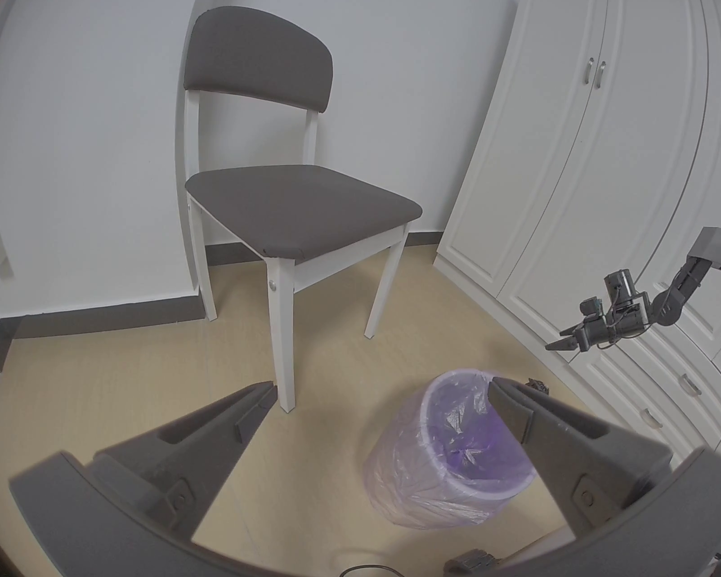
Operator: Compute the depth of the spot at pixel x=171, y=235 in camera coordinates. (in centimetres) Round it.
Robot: 47 centimetres
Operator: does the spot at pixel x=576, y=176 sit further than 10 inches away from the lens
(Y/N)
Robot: Y
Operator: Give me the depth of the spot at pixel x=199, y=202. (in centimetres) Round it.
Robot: 34 centimetres
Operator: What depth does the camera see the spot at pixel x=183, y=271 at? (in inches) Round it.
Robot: 21 inches
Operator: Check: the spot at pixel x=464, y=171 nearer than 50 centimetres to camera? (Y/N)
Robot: N
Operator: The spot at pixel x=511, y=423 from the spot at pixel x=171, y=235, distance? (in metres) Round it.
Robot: 0.67 metres
